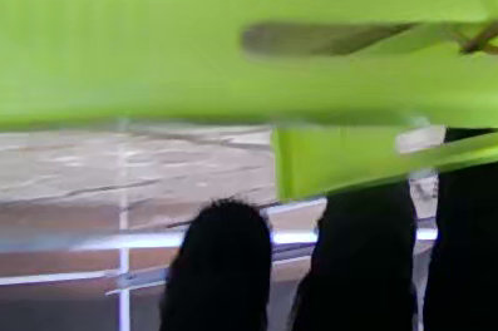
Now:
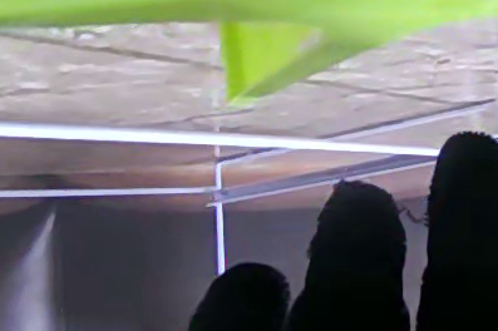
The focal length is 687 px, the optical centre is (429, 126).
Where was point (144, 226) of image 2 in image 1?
[30, 319]
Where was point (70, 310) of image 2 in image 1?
out of view
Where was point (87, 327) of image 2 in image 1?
out of view
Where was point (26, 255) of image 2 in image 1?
out of view
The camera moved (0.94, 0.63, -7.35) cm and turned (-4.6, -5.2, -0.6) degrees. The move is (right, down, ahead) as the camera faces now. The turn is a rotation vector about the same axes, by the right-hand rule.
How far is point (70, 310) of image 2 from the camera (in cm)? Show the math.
In image 1: out of view, so can't triangulate
Depth by eye ≈ 49.6 cm
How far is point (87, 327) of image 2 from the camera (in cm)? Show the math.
In image 1: out of view, so can't triangulate
Depth by eye ≈ 49.7 cm
